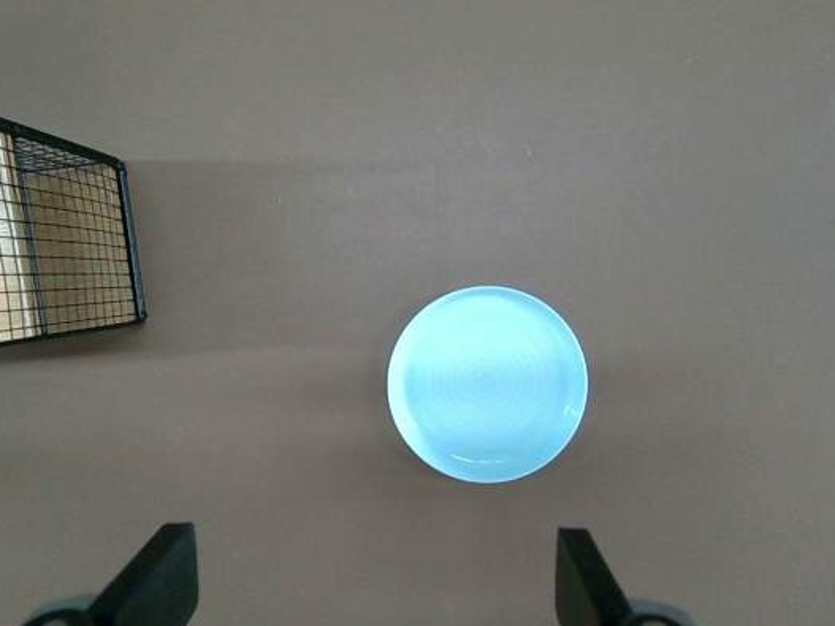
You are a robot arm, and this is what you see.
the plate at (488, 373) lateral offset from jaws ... 7.6 cm right
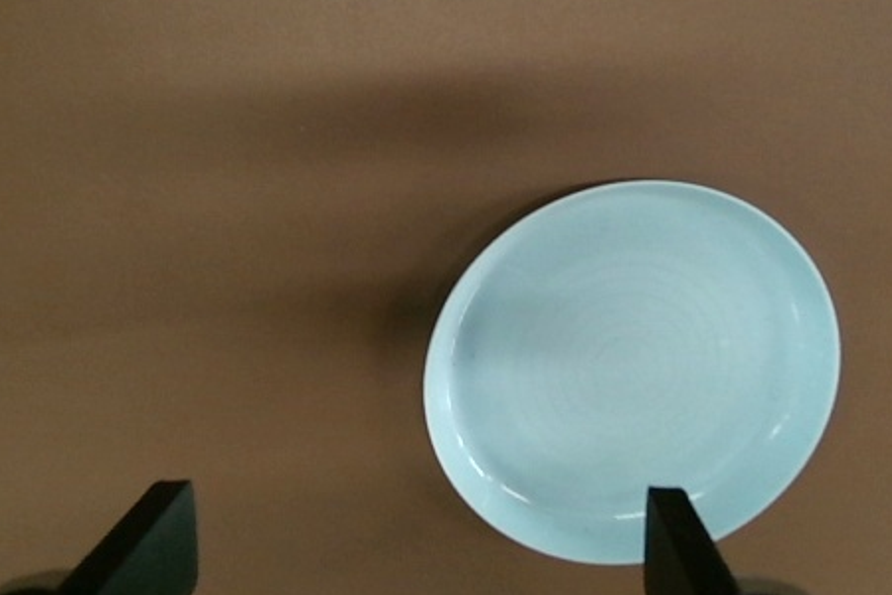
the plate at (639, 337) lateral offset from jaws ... 8.5 cm right
